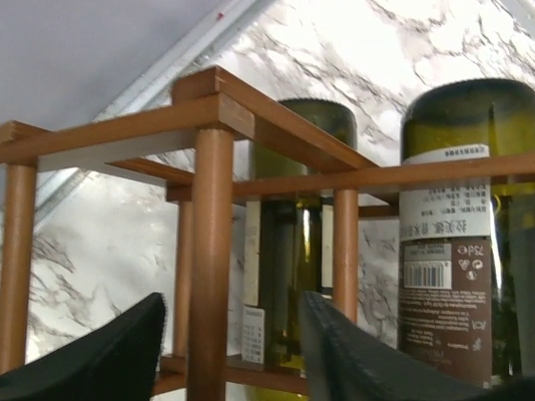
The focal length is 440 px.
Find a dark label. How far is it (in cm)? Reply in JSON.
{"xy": [444, 266], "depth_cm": 21.6}
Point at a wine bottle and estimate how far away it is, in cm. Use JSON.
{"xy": [474, 295], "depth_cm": 20.7}
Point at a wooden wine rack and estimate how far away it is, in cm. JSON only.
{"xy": [220, 112], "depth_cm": 13.1}
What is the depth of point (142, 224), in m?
0.352
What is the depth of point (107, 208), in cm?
34.7
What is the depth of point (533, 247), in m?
0.203
